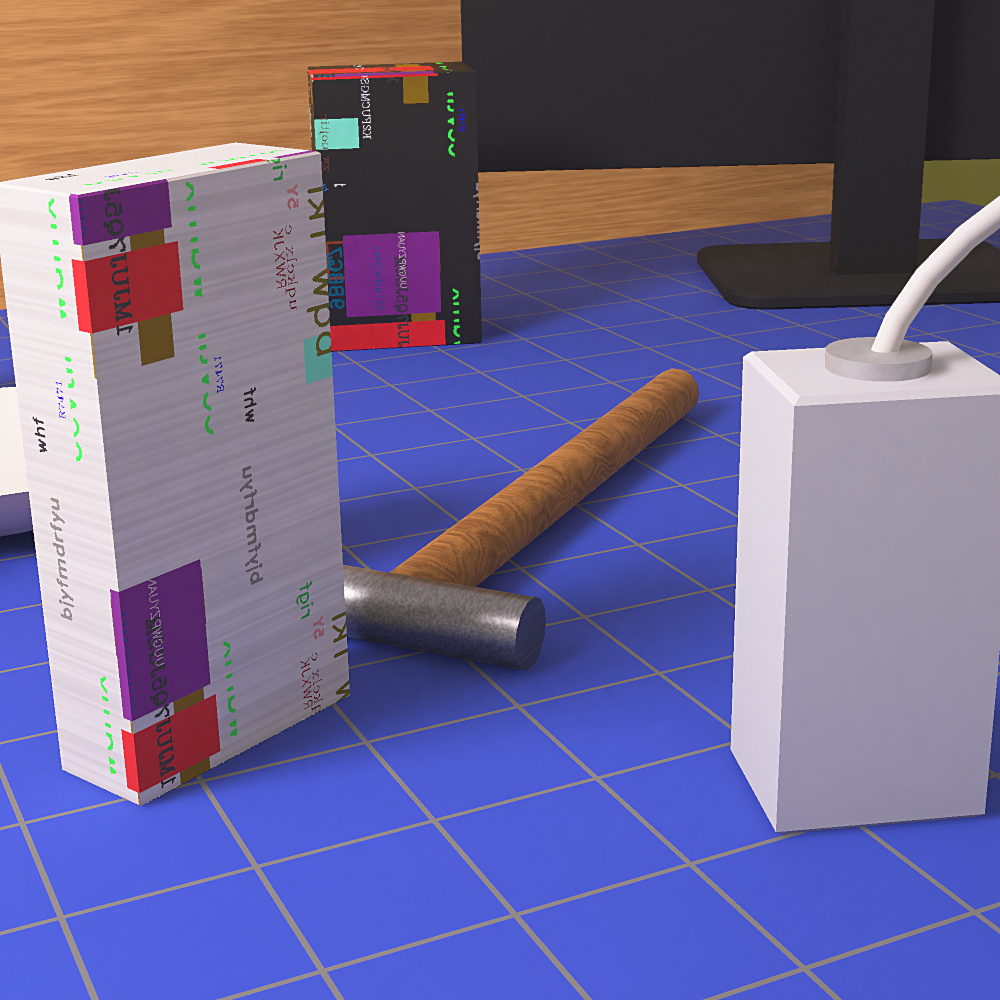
(1) What's the z-distance of the spot at pixel (948, 725) from the camera?
Options: 852 mm | 492 mm
Solution: 492 mm
(2) Which is the closer of the two, the box at (179, 454) or the hammer at (497, 535)?
Options: the box | the hammer
Solution: the box
(3) What distance is the spot at pixel (855, 651) from the camera at?
Options: 480 mm | 148 mm | 324 mm | 219 mm
Solution: 480 mm
(4) Say which is nearer to the lens: the spot at pixel (236, 481) or the spot at pixel (569, 240).
Options: the spot at pixel (236, 481) | the spot at pixel (569, 240)
Solution: the spot at pixel (236, 481)
(5) what's the real distance the spot at pixel (948, 725) to the hammer at (497, 535)
Options: 53 mm | 489 mm | 233 mm | 111 mm
Solution: 233 mm
(6) Judging from the image, how far is the spot at pixel (569, 240) from the box at (179, 454)?
Options: 538 mm | 1851 mm | 998 mm
Solution: 998 mm
(7) Less than 1000 mm from the camera: is that where the spot at pixel (81, 670) is?
Options: Yes | No
Solution: Yes
